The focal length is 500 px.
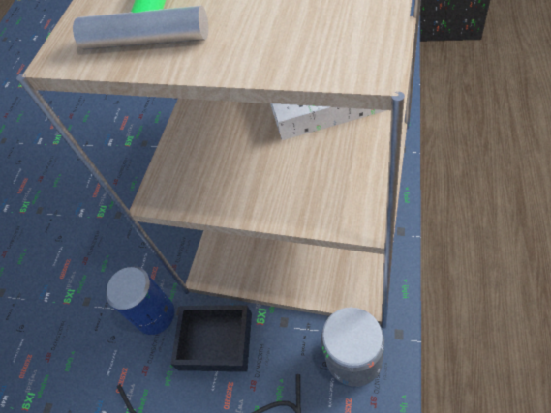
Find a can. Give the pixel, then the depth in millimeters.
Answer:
(139, 300), 704 millimeters

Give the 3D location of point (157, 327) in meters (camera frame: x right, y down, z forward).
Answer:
(-0.182, 0.186, 0.779)

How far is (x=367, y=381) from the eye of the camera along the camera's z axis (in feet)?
2.292

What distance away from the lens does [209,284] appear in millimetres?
816

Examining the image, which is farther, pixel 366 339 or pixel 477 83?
pixel 477 83

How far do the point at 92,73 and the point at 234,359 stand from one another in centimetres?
49.3

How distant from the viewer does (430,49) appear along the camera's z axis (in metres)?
2.278

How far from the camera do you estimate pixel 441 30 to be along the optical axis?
2.243m

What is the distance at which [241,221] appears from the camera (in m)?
0.592

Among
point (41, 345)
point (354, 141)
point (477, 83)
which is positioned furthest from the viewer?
point (477, 83)

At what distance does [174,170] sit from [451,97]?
5.750ft

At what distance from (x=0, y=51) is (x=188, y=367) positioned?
3.323 ft

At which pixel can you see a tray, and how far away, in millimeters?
(212, 339), 781 millimeters

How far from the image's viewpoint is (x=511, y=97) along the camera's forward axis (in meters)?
2.065

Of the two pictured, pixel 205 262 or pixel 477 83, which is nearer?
pixel 205 262

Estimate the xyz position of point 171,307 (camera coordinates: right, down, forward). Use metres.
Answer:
(-0.164, 0.160, 0.801)

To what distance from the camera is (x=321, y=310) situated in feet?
2.509

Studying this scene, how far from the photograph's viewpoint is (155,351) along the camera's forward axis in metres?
0.787

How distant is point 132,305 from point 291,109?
34.8 cm
